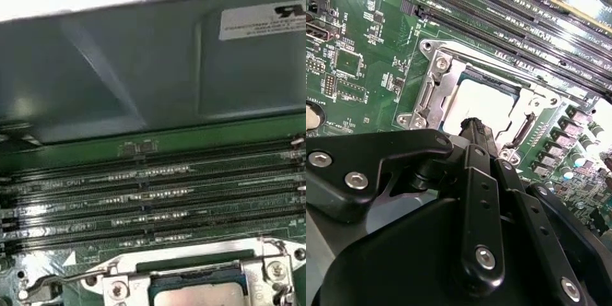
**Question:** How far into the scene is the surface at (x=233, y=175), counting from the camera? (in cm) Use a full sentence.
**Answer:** From where the picture was taken, the surface at (x=233, y=175) is about 19.3cm away.

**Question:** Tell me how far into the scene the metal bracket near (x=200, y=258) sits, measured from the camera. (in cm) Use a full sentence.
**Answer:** The metal bracket near (x=200, y=258) appears at a camera distance of 19.1cm.

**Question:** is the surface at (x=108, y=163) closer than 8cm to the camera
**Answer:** no

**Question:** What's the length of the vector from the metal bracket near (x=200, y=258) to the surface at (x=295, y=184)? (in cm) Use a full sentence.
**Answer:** The segment joining the metal bracket near (x=200, y=258) and the surface at (x=295, y=184) has a length of 5.4cm.

